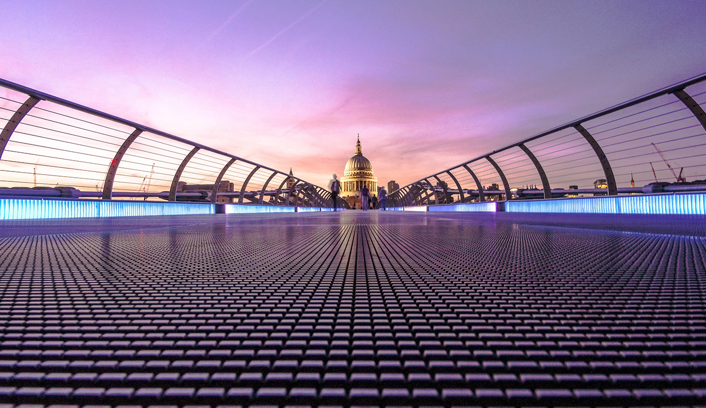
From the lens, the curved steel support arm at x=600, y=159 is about 4.74 meters away.
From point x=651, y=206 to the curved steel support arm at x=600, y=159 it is 0.79 meters.
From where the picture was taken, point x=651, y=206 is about 4.53 meters away.
